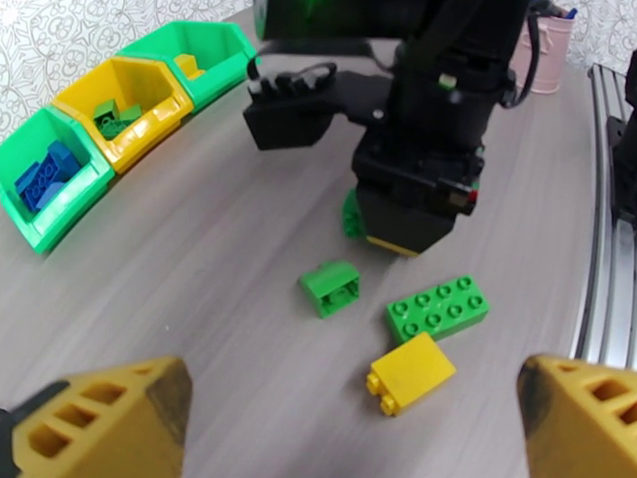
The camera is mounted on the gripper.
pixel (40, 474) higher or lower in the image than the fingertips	lower
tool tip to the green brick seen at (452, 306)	15.4 cm
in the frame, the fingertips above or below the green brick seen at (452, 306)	below
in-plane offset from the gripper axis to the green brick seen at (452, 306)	right: 6.7 cm and down: 8.0 cm
